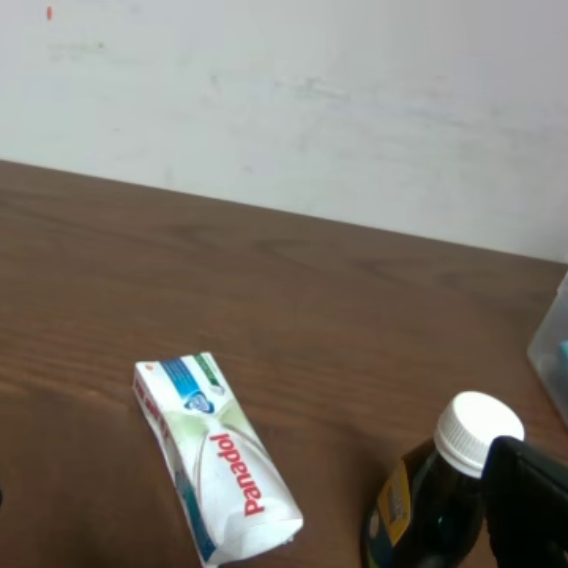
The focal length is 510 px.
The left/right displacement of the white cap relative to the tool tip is 0.10 m to the right.
